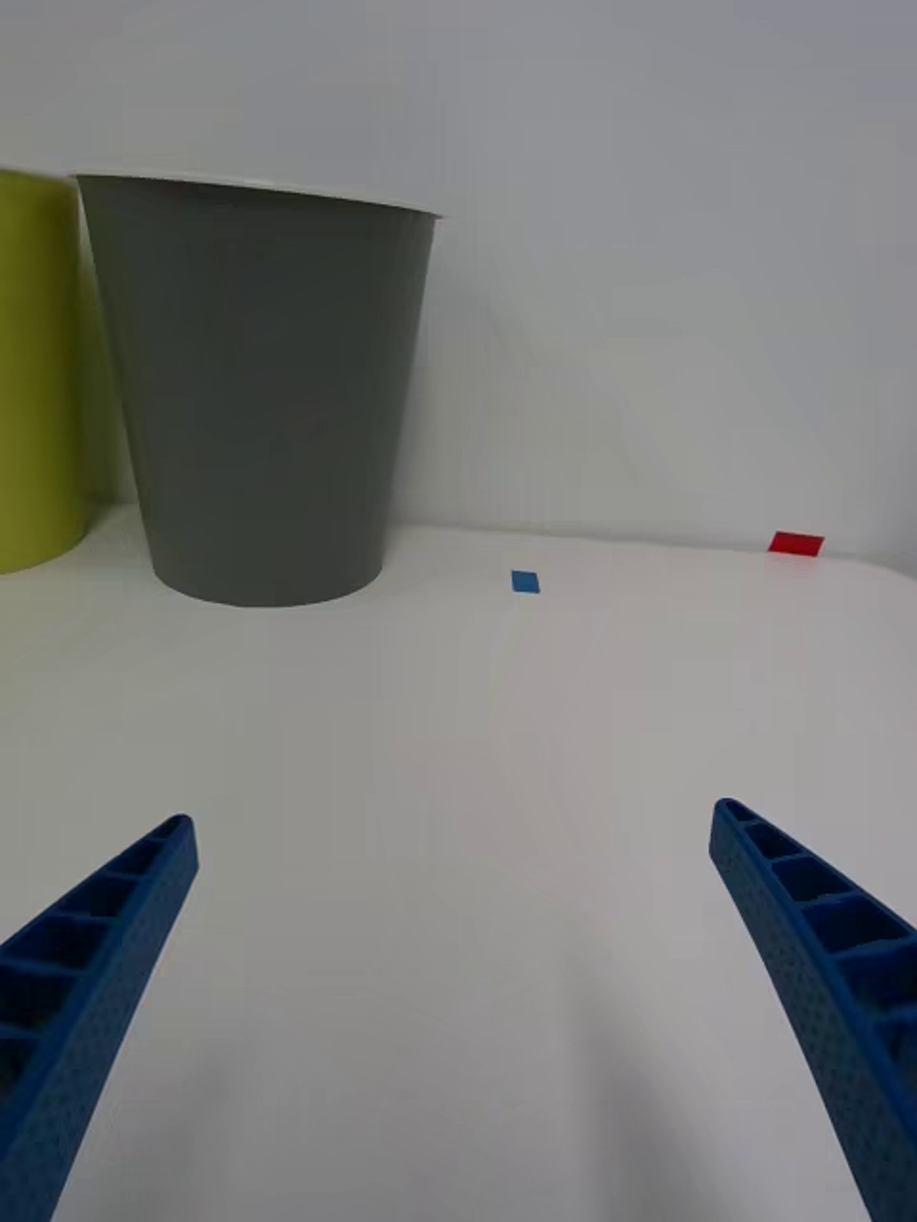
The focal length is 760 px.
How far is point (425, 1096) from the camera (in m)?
0.200
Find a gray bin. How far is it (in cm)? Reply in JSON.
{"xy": [262, 379], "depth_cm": 39.9}
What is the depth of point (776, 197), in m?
0.521
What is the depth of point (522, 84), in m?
0.489
